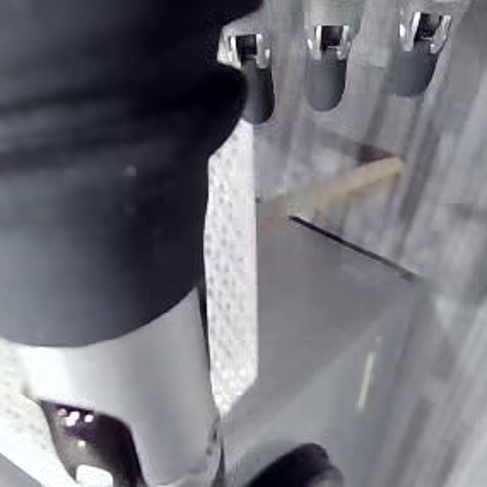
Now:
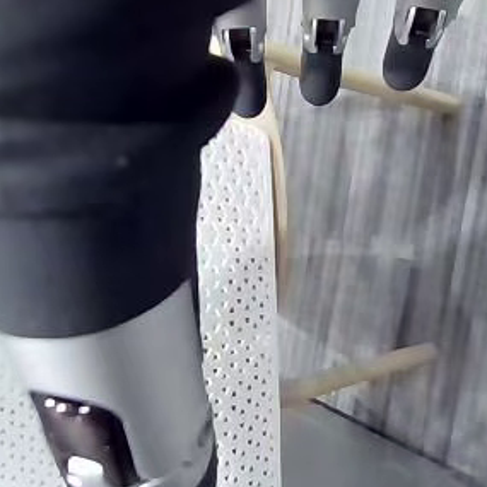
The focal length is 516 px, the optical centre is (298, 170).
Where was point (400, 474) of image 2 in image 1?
[356, 273]
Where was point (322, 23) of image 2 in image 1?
on the gripper
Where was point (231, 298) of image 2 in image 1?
hidden
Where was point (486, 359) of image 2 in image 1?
[449, 174]
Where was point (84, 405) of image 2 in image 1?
on the gripper
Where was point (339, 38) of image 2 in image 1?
on the gripper
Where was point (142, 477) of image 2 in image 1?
on the gripper
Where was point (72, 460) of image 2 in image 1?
on the gripper
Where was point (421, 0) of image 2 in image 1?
on the gripper
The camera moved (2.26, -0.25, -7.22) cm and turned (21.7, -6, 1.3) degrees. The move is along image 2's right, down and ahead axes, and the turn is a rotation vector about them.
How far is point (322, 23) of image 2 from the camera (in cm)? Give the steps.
Match in image 1: it moves with the camera, so can't triangulate
Estimated depth ≈ 16.1 cm
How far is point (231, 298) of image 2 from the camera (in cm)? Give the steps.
Match in image 1: hidden, so can't triangulate
Estimated depth ≈ 34.6 cm
